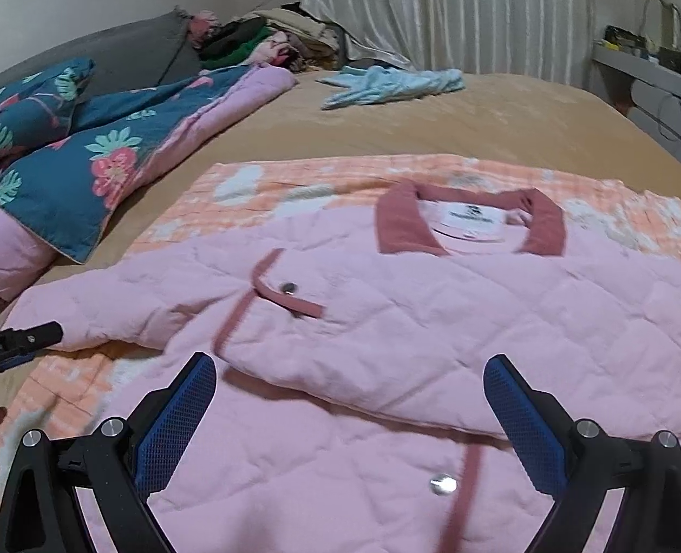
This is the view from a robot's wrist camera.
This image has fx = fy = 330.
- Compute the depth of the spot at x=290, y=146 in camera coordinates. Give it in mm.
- 712mm
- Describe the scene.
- A pale pink quilted jacket with a darker pink collar lies on an orange and white patterned cloth, on top of a tan cover. Gripper fingers with blue pads reach in from the bottom, and part of another dark tool shows at the left. Behind are a teal floral pillow and bedding, a crumpled light blue cloth, a pile of clothes and a pale curtain.
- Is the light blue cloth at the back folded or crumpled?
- Crumpled
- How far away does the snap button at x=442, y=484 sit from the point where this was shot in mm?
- 180mm
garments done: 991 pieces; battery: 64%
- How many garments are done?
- 991 pieces
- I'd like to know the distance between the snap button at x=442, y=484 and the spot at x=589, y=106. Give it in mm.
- 1297mm
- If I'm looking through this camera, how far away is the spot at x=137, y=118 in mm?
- 655mm
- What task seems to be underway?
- Folding a garment
